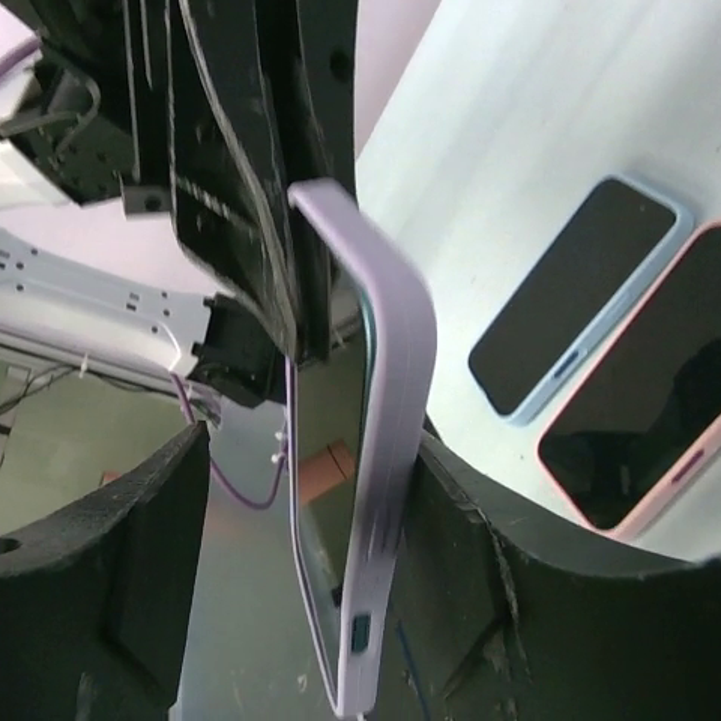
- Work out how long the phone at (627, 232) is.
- It comes to about 148 millimetres.
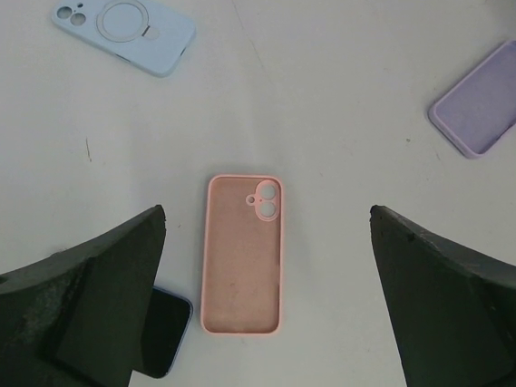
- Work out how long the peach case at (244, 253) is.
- It comes to about 150 millimetres.
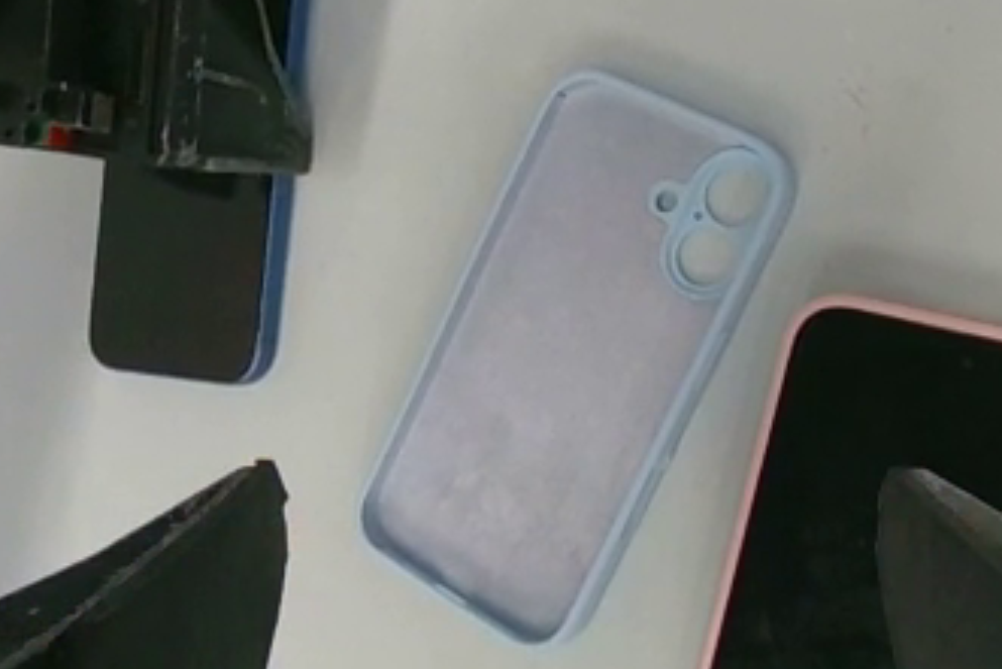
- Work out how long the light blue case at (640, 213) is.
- It comes to about 154 millimetres.
